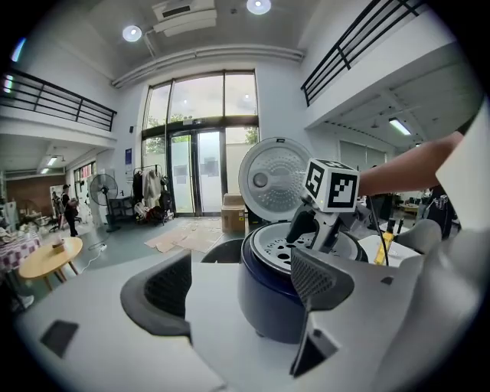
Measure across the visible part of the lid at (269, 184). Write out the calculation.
Physical size ≈ 27.4 cm
Opposite edges: (263, 218), (280, 137)
Size in pixels = sqrt((280 - 263)^2 + (218 - 137)^2) = 83 px
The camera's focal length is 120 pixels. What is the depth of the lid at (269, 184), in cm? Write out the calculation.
Distance from the camera = focal length * physical size / size in pixels = 120 * 27.4 / 83 = 39.6 cm
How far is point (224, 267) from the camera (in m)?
0.483
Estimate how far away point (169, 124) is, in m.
3.243
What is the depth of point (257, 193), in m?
0.377
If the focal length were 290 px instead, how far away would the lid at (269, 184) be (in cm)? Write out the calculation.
Distance from the camera = focal length * physical size / size in pixels = 290 * 27.4 / 83 = 95.7 cm
